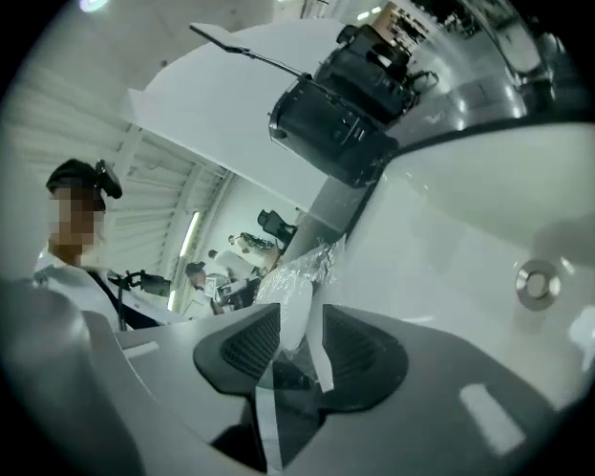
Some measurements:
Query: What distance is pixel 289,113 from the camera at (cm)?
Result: 78.6cm, roughly.
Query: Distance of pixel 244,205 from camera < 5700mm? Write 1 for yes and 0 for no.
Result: 1
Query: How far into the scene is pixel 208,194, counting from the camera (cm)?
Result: Estimated at 352.5cm.
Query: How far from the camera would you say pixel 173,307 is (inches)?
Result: Close to 142.7in.
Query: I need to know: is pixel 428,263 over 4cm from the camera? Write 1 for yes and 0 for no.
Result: 1
